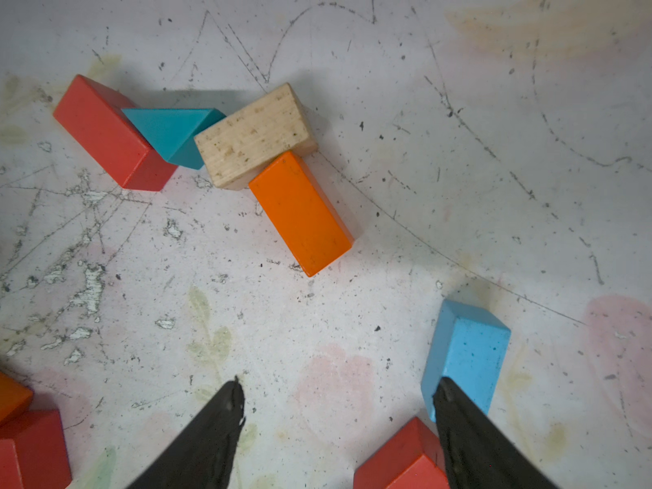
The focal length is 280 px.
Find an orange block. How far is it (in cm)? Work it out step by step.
Pixel: (296, 206)
Opposite edges: (270, 164), (332, 261)
Size in pixels = sqrt((332 - 270)**2 + (261 - 164)**2) = 115 px
Actual size ~ 5.9 cm
Distance from the camera = focal length * actual size / size in pixels = 280 * 5.9 / 115 = 14.4 cm
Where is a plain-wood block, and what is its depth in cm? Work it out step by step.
Pixel: (267, 129)
Opposite edges: (206, 166), (304, 115)
Size in pixels = sqrt((304 - 206)**2 + (166 - 115)**2) = 110 px
Actual size ~ 6.0 cm
Distance from the camera = focal length * actual size / size in pixels = 280 * 6.0 / 110 = 15.3 cm
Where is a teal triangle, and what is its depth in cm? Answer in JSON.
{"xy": [169, 128], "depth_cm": 15.2}
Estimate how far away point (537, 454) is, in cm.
17.4
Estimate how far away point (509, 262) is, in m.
0.166
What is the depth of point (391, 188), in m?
0.170
